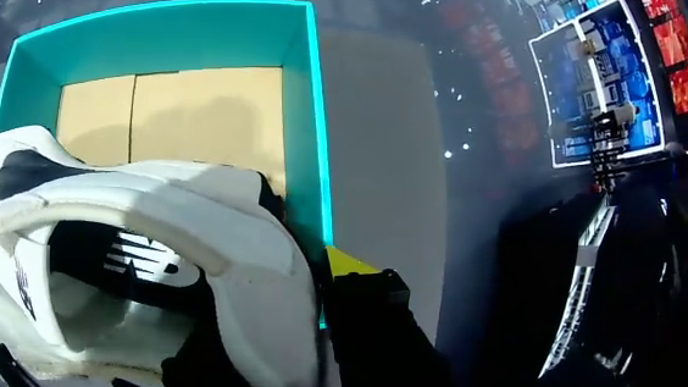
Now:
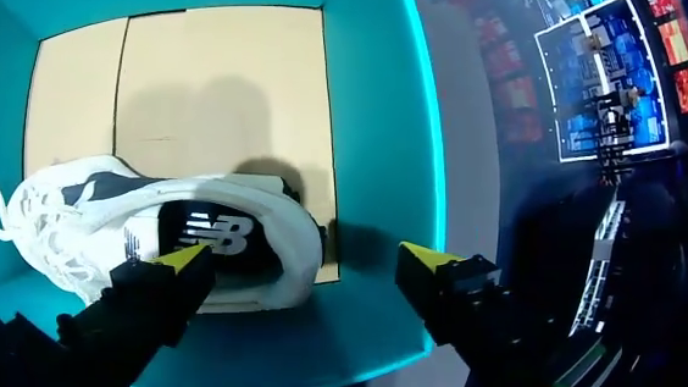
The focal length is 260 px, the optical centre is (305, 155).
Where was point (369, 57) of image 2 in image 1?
[300, 118]
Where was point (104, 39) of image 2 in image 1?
[116, 89]
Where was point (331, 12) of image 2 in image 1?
[286, 70]
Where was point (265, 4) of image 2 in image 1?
[238, 63]
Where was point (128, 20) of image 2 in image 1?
[135, 77]
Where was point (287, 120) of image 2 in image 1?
[253, 155]
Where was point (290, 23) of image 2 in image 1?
[257, 79]
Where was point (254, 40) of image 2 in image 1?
[229, 94]
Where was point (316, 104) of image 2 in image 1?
[275, 142]
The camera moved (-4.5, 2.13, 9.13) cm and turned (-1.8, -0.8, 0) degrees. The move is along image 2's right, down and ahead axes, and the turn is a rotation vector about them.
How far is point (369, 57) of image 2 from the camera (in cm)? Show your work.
In image 1: (300, 118)
Lens distortion: too large to triangulate
Estimated depth ≈ 16.5 cm
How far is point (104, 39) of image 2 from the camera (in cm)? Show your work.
In image 1: (116, 89)
Lens distortion: too large to triangulate
Estimated depth ≈ 19.1 cm
